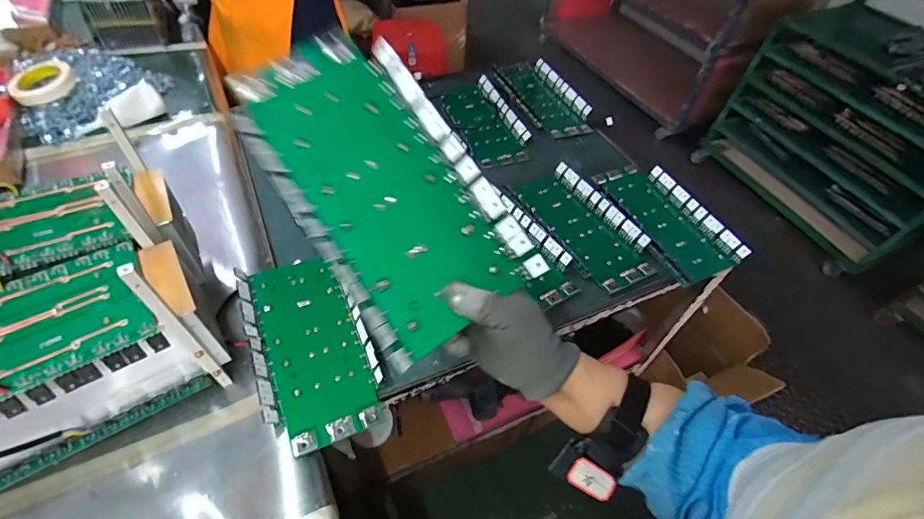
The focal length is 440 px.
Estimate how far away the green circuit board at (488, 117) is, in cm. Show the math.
Endpoints: (462, 85), (519, 161)
True size: about 21.2 cm
Size in the image = sqrt((519 - 462)^2 + (161 - 85)^2) = 95 px
Distance from the camera = focal length * true size / size in the image = 440 * 21.2 / 95 = 98.2 cm
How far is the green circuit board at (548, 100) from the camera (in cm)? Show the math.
Endpoints: (518, 63), (581, 129)
True size: about 22.2 cm
Size in the image = sqrt((581 - 518)^2 + (129 - 63)^2) = 91 px
Distance from the camera = focal length * true size / size in the image = 440 * 22.2 / 91 = 107.3 cm
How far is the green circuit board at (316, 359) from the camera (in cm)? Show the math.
Endpoints: (290, 264), (330, 444)
True size: about 25.6 cm
Size in the image = sqrt((330 - 290)^2 + (444 - 264)^2) = 184 px
Distance from the camera = focal length * true size / size in the image = 440 * 25.6 / 184 = 61.2 cm
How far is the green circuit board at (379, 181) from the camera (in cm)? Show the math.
Endpoints: (290, 55), (469, 322)
True size: about 27.6 cm
Size in the image = sqrt((469 - 290)^2 + (322 - 55)^2) = 321 px
Distance from the camera = focal length * true size / size in the image = 440 * 27.6 / 321 = 37.8 cm
